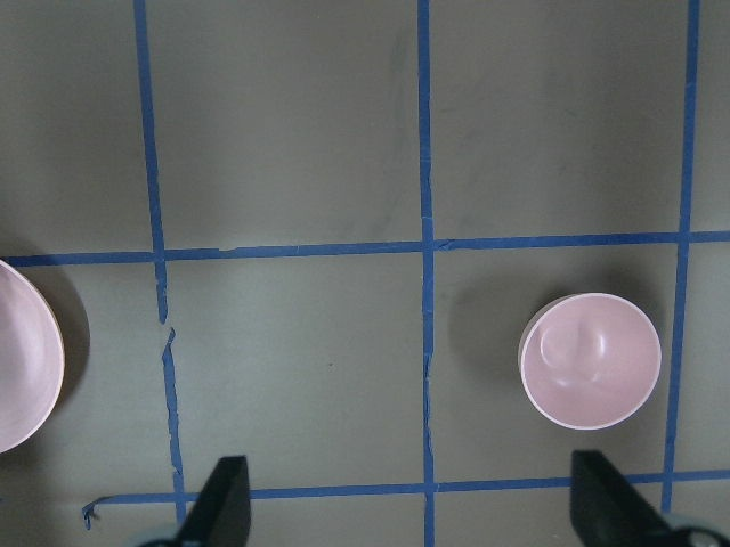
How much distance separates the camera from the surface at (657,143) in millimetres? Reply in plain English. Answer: By my estimate, the surface at (657,143) is 469 mm from the camera.
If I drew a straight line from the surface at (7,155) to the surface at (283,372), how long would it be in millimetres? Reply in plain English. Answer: The vector from the surface at (7,155) to the surface at (283,372) has a length of 309 mm.
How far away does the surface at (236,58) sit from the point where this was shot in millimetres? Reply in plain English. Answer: The camera sees the surface at (236,58) at a depth of 452 mm.
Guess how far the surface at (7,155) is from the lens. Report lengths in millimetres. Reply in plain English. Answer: The surface at (7,155) sits 461 mm from the camera.
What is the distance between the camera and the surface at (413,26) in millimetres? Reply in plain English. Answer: The surface at (413,26) appears at a camera distance of 450 mm.
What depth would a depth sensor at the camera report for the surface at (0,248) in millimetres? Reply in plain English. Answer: In this image, the depth of the surface at (0,248) is roughly 472 mm.
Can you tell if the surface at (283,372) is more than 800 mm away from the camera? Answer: No
